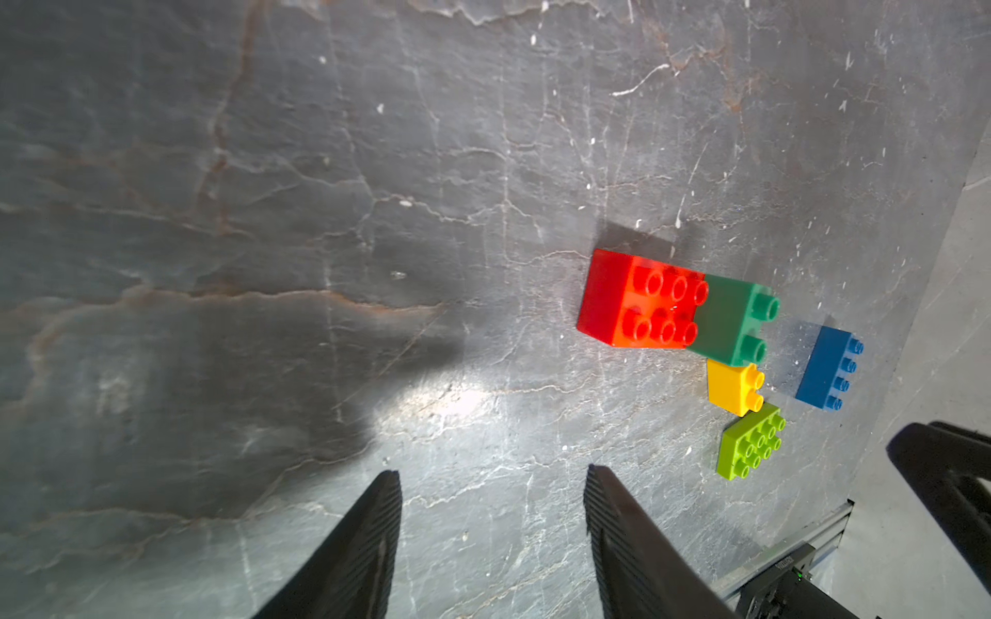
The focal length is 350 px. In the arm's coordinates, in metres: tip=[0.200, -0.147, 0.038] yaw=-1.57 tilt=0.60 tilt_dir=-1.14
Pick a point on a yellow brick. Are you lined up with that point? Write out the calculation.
Yellow brick: at (734, 383)
Going straight down, the gripper lands at: (448, 436)
Offset right in the picture ≈ 0.167 m
Offset up in the picture ≈ -0.017 m (as if seen from straight overhead; perspective puts the point's pixel above the landing spot)
Picture right, in the arm's axes = (cos(yaw), sin(yaw)) = (cos(-1.57), sin(-1.57)) = (0.001, -1.000)
Picture up, in the arm's axes = (-sin(yaw), cos(yaw)) = (1.000, 0.001)
Move = offset right × picture right + offset up × picture up = 0.167 × (0.001, -1.000) + (-0.017) × (1.000, 0.001) = (-0.017, -0.167) m
Target = tip + move = (0.200, -0.147) + (-0.017, -0.167) = (0.183, -0.314) m
Distance to move = √((-0.017)² + (-0.167)²) = 0.168 m
Lined up (within 0.02 m)? 0.168 ≥ 0.02, so no
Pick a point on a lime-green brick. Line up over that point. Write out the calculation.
Lime-green brick: at (751, 441)
Going straight down, the gripper lands at: (448, 436)
Offset right in the picture ≈ 0.223 m
Offset up in the picture ≈ -0.075 m
Picture right, in the arm's axes = (cos(yaw), sin(yaw)) = (cos(-1.57), sin(-1.57)) = (0.001, -1.000)
Picture up, in the arm's axes = (-sin(yaw), cos(yaw)) = (1.000, 0.001)
Move = offset right × picture right + offset up × picture up = 0.223 × (0.001, -1.000) + (-0.075) × (1.000, 0.001) = (-0.075, -0.223) m
Target = tip + move = (0.200, -0.147) + (-0.075, -0.223) = (0.125, -0.370) m
Distance to move = √((-0.075)² + (-0.223)²) = 0.235 m
Lined up already (within 0.02 m)? 0.235 ≥ 0.02, so no
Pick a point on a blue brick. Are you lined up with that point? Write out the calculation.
Blue brick: at (837, 349)
Going straight down, the gripper lands at: (448, 436)
Offset right in the picture ≈ 0.343 m
Offset up in the picture ≈ -0.034 m (as if seen from straight overhead; perspective puts the point's pixel above the landing spot)
Picture right, in the arm's axes = (cos(yaw), sin(yaw)) = (cos(-1.57), sin(-1.57)) = (0.001, -1.000)
Picture up, in the arm's axes = (-sin(yaw), cos(yaw)) = (1.000, 0.001)
Move = offset right × picture right + offset up × picture up = 0.343 × (0.001, -1.000) + (-0.034) × (1.000, 0.001) = (-0.034, -0.343) m
Target = tip + move = (0.200, -0.147) + (-0.034, -0.343) = (0.166, -0.490) m
Distance to move = √((-0.034)² + (-0.343)²) = 0.345 m
Lined up (within 0.02 m)? 0.345 ≥ 0.02, so no
